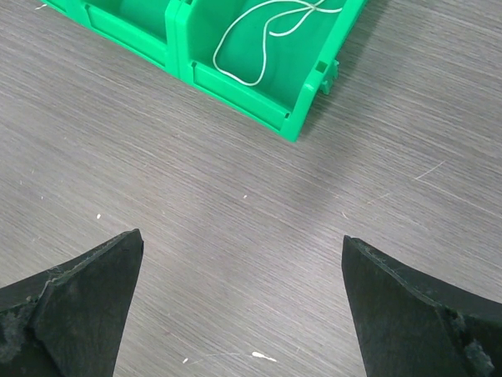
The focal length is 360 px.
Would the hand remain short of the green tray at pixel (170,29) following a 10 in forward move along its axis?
No.

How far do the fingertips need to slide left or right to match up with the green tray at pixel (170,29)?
2.3 in to the left.

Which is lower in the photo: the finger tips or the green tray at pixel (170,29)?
The finger tips.

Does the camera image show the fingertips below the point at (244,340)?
No.

